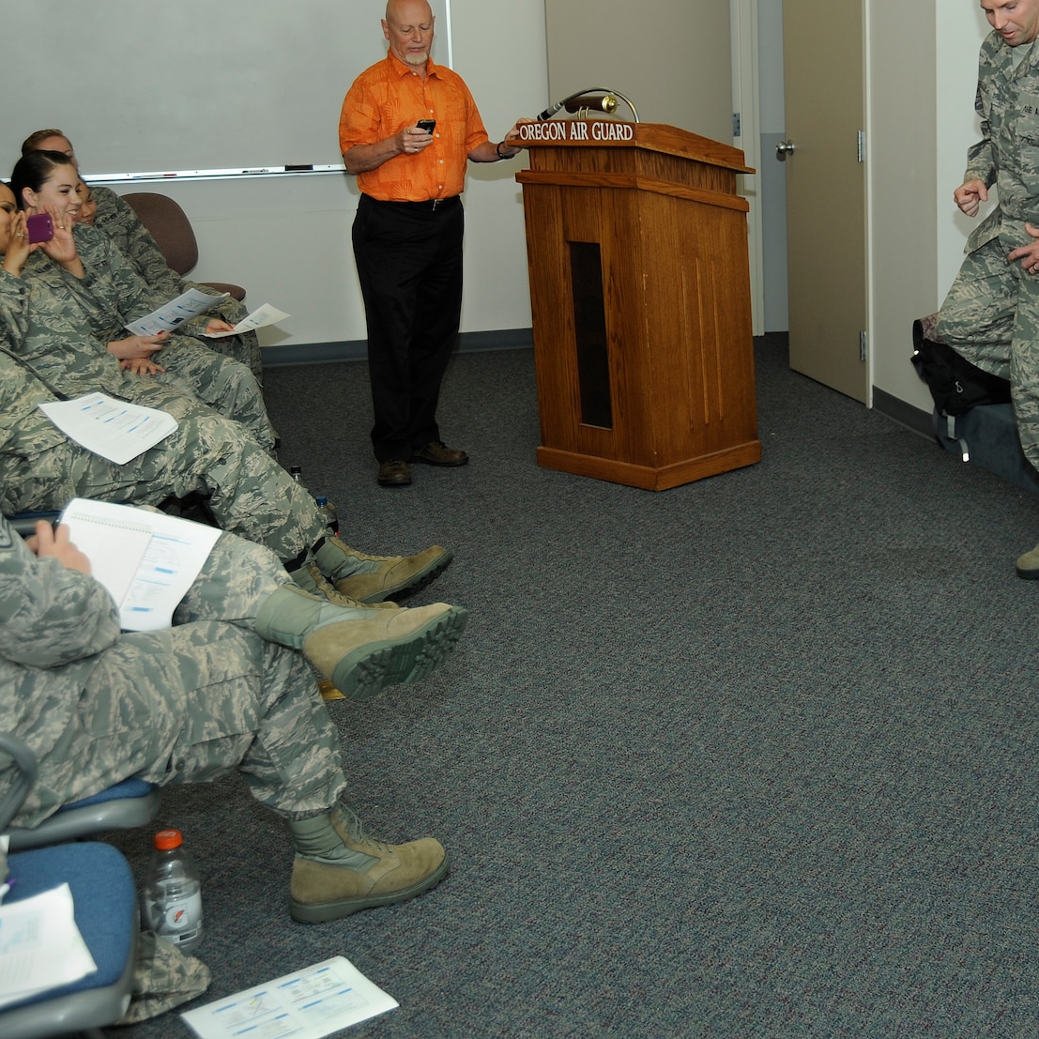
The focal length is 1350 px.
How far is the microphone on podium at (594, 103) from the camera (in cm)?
479.7
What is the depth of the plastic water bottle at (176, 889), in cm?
217.2
